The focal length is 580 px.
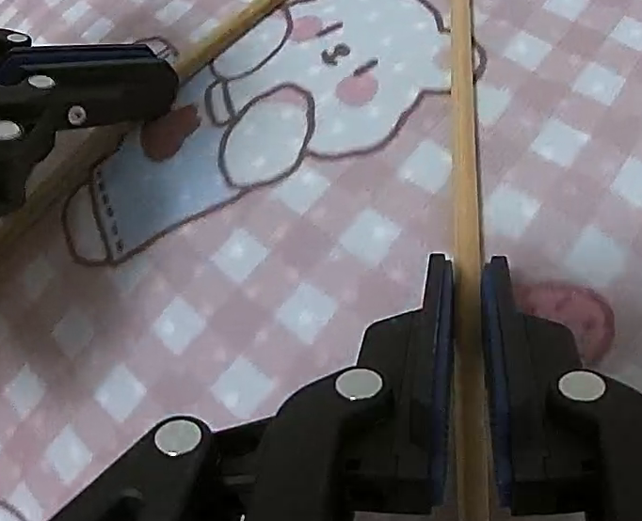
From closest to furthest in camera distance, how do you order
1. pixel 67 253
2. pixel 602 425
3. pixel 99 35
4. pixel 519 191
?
pixel 602 425, pixel 519 191, pixel 67 253, pixel 99 35

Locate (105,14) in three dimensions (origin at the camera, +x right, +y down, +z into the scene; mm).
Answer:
(-92, -92, 210)

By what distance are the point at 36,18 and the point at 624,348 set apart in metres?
0.257

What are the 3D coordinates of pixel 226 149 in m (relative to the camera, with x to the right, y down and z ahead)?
(-0.028, -0.031, 0.165)

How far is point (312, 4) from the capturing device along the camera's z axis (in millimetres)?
183

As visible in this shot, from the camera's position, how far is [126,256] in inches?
6.24

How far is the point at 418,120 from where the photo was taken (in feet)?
0.500

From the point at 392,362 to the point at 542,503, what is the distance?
0.033m

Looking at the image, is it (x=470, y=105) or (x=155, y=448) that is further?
(x=470, y=105)

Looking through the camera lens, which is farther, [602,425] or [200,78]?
[200,78]

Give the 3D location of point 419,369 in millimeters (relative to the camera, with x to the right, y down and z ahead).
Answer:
(15, 17, 90)

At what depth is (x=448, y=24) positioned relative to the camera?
0.538ft

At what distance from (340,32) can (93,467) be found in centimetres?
14.7

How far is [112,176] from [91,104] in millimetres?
29

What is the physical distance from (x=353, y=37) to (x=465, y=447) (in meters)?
0.124

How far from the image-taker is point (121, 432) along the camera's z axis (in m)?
0.138

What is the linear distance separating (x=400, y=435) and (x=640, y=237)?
8.2cm

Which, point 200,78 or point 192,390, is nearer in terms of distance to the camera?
point 192,390

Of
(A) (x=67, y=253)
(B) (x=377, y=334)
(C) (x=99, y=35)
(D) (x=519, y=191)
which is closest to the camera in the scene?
(B) (x=377, y=334)

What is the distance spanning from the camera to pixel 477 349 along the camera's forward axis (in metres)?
0.121

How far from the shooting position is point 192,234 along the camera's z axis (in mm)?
156

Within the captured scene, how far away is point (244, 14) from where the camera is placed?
0.184 meters

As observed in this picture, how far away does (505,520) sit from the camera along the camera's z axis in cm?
10.8
